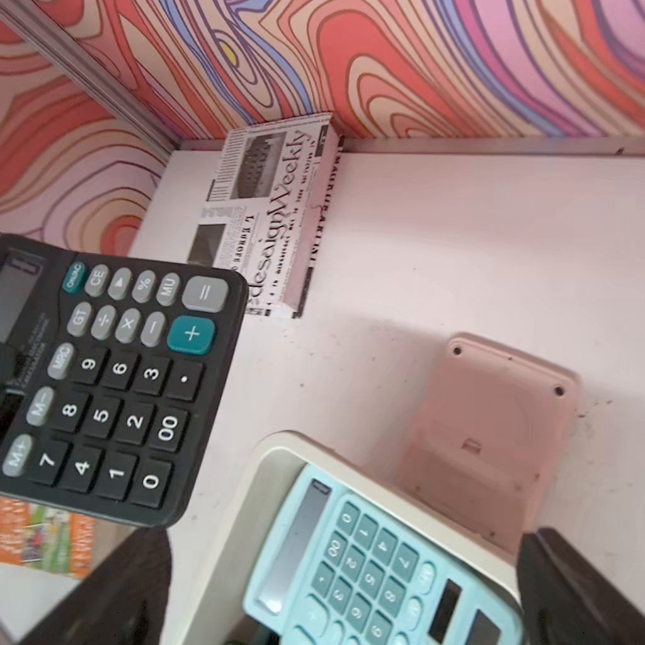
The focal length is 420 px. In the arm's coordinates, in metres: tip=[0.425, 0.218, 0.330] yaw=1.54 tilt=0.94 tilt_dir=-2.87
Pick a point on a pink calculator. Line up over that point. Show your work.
Pink calculator: at (487, 419)
Where the gripper would land: (466, 531)
Gap right in the picture ≈ 0.009 m
Gap up in the picture ≈ 0.080 m
Picture right, in the arm's axes = (cos(yaw), sin(yaw)) = (cos(1.54), sin(1.54)) = (0.031, 1.000)
Picture up, in the arm's axes = (-sin(yaw), cos(yaw)) = (-1.000, 0.031)
Move = gap right × picture right + gap up × picture up = 0.009 × (0.031, 1.000) + 0.080 × (-1.000, 0.031) = (-0.080, 0.011) m
New position = tip + move = (0.425, 0.218) + (-0.080, 0.011) = (0.345, 0.229) m
Distance to move = √((-0.080)² + 0.011²) = 0.081 m
Lined up already (within 0.02 m)? 0.081 ≥ 0.02, so no
